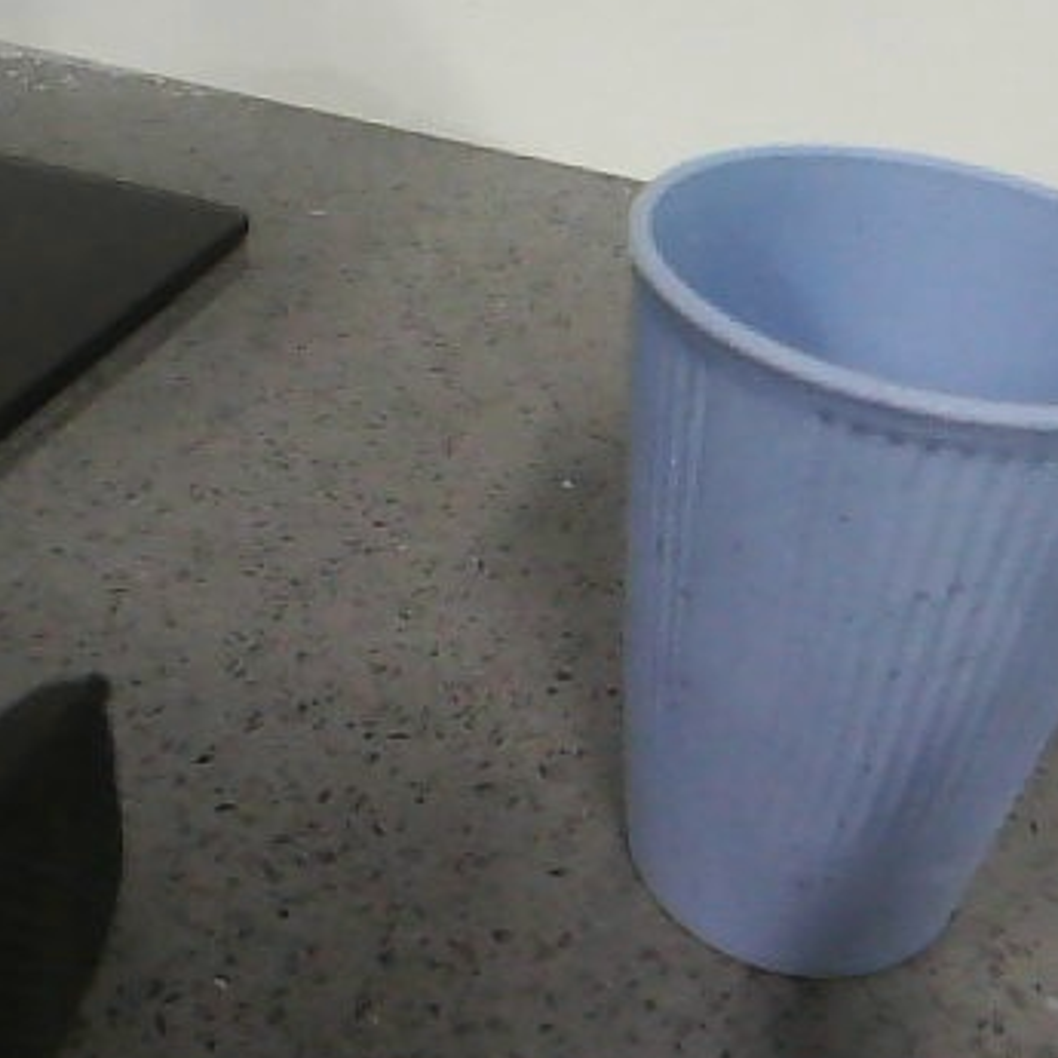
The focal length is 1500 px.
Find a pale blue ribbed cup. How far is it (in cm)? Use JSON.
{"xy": [909, 565], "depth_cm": 16.7}
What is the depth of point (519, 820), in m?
0.241
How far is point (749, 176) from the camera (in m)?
0.213
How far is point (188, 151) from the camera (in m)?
0.453
